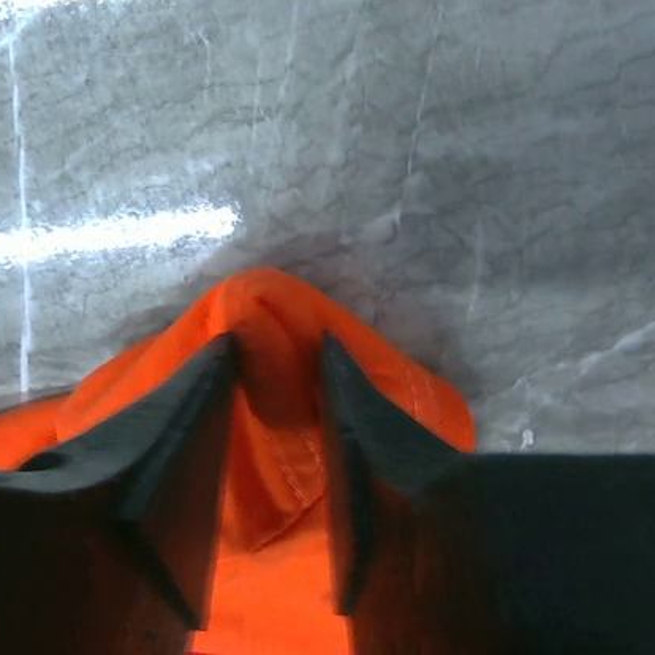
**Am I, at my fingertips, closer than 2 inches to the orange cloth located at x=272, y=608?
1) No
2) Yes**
1

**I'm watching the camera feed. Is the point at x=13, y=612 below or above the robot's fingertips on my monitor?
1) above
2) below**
2

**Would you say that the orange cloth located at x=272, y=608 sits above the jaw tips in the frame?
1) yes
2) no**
2

